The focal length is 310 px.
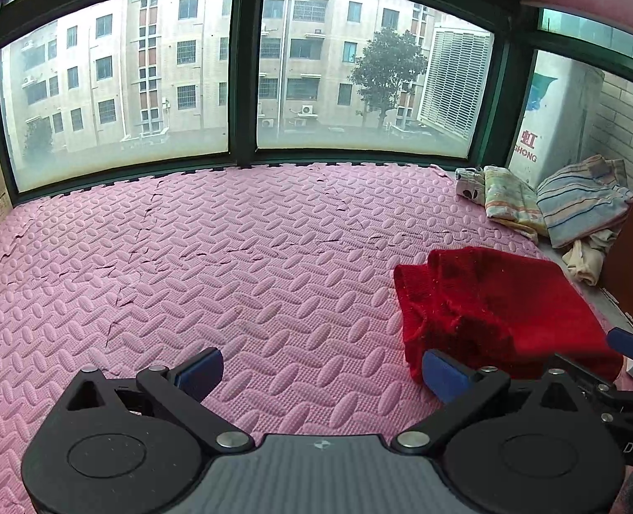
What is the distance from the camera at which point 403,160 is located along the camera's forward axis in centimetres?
68.4

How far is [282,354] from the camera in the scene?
24.7 centimetres

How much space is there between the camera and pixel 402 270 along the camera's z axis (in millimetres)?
229

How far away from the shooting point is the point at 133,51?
1.375 ft

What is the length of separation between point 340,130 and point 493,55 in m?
0.464

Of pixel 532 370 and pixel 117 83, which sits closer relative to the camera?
pixel 532 370

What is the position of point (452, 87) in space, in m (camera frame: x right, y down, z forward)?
(0.326, -0.420, 0.621)

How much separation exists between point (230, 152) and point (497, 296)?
0.554 metres

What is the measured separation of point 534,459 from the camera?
40mm

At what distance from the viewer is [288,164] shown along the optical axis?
607mm

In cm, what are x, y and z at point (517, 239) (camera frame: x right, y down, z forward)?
(33.3, -3.4, 43.9)

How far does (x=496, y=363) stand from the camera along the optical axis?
18.3cm

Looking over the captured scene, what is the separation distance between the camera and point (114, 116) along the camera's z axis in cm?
48.4

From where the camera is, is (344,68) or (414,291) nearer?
(414,291)

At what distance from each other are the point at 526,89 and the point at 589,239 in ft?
1.508

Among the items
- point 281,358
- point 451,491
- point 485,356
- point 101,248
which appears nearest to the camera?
point 451,491

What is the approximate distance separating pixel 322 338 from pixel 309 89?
0.515m

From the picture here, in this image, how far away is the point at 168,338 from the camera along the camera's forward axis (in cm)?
24.6

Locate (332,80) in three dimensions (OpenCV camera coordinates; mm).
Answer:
(32, -367, 567)

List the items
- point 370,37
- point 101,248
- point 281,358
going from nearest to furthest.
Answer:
point 281,358 → point 101,248 → point 370,37

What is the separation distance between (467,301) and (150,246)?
35.5 centimetres

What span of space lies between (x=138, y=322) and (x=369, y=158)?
572 mm

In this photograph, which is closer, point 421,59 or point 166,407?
point 166,407
